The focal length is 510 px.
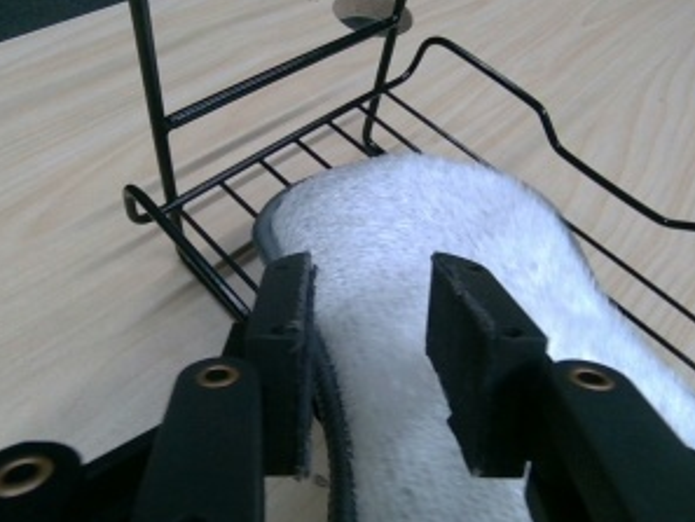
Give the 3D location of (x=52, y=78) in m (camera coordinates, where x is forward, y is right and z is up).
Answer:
(0.236, -0.141, 0.087)

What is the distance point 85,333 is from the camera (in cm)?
17.0

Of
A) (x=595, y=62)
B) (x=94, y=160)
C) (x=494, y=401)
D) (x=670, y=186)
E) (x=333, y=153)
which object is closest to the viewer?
(x=494, y=401)

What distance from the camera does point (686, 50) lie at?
353mm

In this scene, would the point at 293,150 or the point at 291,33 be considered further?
the point at 291,33

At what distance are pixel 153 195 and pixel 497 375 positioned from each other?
0.174 meters

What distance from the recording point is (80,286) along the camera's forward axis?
179mm

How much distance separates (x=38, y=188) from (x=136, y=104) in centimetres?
6.3

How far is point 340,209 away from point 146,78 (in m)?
0.065

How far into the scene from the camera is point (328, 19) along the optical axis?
11.86 inches

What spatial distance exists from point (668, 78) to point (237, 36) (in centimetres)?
26.9

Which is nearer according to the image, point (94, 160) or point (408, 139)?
point (94, 160)

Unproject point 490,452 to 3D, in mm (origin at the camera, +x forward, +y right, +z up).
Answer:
(75, 21, -28)

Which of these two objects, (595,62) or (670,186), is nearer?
(670,186)

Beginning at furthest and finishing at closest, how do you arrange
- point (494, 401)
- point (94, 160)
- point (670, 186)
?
point (670, 186) → point (94, 160) → point (494, 401)

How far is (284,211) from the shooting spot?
0.160 m

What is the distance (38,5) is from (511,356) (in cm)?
174.9

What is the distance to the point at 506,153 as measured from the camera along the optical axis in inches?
10.27

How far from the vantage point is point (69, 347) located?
0.545 feet

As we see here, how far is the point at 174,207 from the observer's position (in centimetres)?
16.3

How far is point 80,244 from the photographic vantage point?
189mm

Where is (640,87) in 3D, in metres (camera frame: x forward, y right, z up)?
(0.317, 0.179, 0.106)

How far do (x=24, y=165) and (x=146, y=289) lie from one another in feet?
0.267
